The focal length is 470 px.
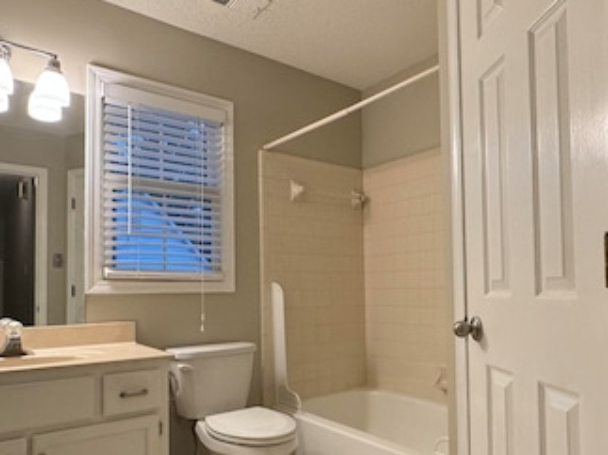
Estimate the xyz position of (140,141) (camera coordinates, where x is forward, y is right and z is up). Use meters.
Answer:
(2.57, -0.79, 0.41)

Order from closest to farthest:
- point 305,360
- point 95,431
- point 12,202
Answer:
point 95,431 < point 12,202 < point 305,360

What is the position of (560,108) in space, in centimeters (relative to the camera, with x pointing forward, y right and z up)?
(87, 50, 23)

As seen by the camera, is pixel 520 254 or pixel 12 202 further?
pixel 12 202

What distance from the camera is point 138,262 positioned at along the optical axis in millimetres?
2473

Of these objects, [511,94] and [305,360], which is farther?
[305,360]

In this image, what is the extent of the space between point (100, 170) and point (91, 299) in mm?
624

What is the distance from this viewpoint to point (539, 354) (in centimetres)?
88

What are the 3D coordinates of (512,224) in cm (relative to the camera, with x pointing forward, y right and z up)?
(101, 48, 0)

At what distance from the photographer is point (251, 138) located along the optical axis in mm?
2881

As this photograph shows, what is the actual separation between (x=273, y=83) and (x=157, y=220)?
1.11m

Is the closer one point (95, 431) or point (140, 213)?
point (95, 431)

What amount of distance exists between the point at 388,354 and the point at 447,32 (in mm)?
2029

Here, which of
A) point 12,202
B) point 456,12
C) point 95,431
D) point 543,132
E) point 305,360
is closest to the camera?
point 543,132

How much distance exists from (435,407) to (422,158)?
148cm

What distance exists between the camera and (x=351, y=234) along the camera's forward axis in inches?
126

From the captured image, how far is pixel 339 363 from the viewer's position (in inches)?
116

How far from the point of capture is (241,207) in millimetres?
2793

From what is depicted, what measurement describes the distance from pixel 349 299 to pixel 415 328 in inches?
20.7

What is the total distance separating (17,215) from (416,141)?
6.88ft

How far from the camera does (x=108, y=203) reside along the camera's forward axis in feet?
8.05

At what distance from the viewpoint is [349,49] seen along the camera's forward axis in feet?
9.34

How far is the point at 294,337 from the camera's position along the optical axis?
9.18ft
